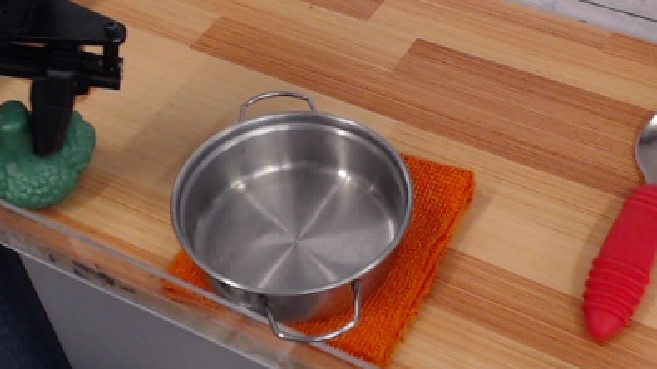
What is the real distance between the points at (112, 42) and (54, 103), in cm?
3.8
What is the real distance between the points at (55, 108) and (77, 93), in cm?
1.1
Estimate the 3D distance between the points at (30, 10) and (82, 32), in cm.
2.3
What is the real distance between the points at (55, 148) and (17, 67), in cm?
4.1
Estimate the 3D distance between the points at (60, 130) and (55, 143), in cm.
0.9
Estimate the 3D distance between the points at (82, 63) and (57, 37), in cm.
2.1
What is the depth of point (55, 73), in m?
0.405
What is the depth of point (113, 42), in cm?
40.4
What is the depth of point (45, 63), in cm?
41.1
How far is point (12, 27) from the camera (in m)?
0.390
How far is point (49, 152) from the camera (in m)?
0.436
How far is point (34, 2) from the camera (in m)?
0.409
